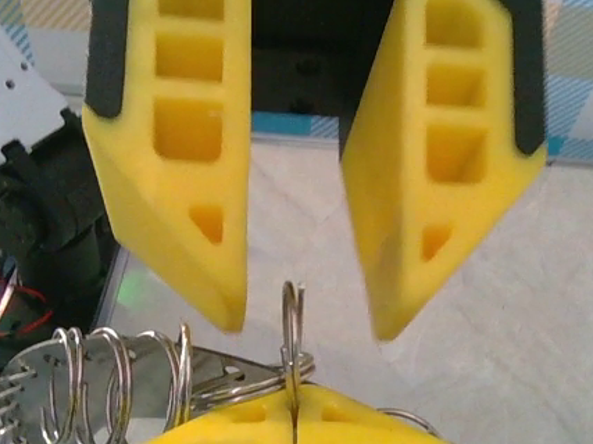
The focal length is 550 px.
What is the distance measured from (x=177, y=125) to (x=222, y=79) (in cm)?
1.1

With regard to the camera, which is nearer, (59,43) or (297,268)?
(297,268)

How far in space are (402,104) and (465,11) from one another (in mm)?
22

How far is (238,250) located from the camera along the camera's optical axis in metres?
0.082

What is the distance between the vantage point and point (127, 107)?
0.083 m

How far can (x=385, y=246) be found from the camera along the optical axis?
96mm

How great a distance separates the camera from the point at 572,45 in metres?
0.651

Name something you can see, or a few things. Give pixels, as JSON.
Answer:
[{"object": "keyring", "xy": [293, 336]}]

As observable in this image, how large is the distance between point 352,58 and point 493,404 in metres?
0.357

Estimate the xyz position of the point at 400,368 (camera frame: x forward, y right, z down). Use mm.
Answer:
(428, 81, 114)

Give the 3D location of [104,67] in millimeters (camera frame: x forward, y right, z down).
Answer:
(84, -30, -24)

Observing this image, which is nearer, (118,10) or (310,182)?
(118,10)

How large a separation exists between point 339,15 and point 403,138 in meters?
0.051

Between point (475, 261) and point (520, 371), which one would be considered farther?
point (475, 261)

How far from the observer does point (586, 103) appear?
70.8 cm

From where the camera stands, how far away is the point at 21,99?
0.334 meters

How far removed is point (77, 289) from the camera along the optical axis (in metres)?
0.414

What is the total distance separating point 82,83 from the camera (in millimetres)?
664
